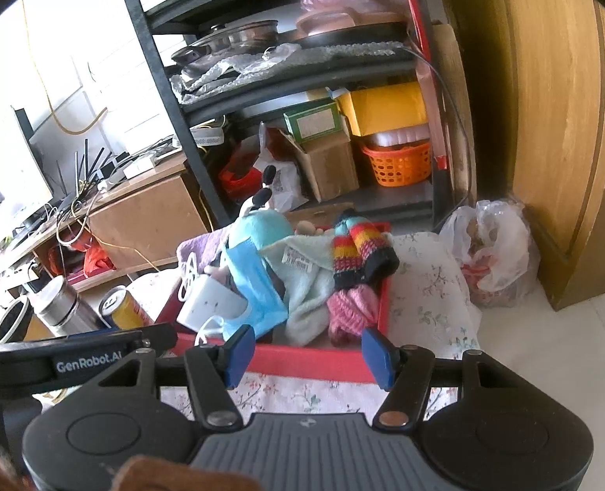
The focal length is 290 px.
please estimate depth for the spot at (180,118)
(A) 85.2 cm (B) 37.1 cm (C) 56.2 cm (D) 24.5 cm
(C) 56.2 cm
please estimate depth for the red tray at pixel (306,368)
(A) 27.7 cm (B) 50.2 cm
(A) 27.7 cm
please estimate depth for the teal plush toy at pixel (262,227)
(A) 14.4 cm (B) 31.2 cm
(B) 31.2 cm
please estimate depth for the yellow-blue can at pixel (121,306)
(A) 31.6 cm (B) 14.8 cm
(A) 31.6 cm
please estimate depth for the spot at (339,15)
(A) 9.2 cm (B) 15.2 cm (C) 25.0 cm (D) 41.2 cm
(D) 41.2 cm
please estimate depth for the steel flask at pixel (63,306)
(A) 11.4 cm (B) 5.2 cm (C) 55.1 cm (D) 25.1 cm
(D) 25.1 cm
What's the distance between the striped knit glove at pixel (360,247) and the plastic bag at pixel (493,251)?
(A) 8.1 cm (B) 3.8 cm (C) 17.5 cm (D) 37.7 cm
(D) 37.7 cm
